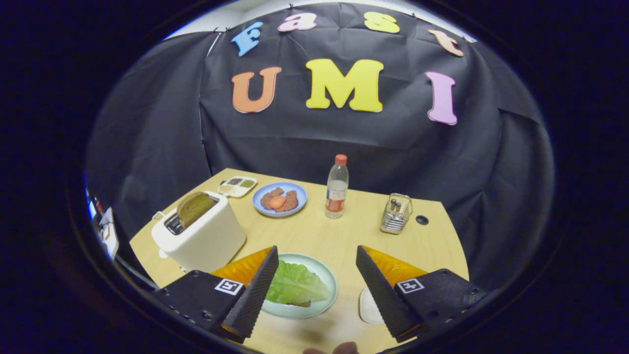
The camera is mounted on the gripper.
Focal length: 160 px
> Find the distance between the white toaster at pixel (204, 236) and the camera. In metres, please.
The camera is 0.244 m from the white toaster at pixel (204, 236).
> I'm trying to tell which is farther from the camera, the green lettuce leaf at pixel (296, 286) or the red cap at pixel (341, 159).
It's the red cap.
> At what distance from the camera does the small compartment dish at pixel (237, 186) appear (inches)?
Somewhere near 25.8 in.
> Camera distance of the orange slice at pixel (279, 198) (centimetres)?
56.6 cm, roughly.
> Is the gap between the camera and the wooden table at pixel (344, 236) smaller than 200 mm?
No
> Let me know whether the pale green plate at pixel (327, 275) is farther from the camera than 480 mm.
No
